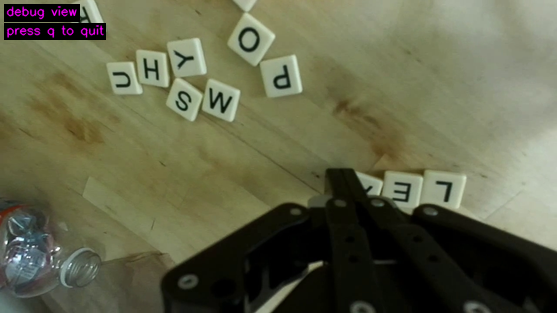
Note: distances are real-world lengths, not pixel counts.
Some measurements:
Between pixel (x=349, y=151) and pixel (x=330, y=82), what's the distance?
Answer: 0.038 meters
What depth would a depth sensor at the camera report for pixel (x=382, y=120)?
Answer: 0.158 meters
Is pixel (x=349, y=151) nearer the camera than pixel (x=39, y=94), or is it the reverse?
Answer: pixel (x=349, y=151)
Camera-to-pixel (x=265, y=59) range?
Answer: 0.163 meters
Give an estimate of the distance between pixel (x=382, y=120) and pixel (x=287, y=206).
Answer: 0.071 meters
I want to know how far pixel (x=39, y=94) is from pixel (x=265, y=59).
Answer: 0.164 meters
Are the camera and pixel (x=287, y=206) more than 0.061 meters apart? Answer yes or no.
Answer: yes
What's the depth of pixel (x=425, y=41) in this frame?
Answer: 0.140 meters
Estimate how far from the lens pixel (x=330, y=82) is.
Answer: 0.158 meters
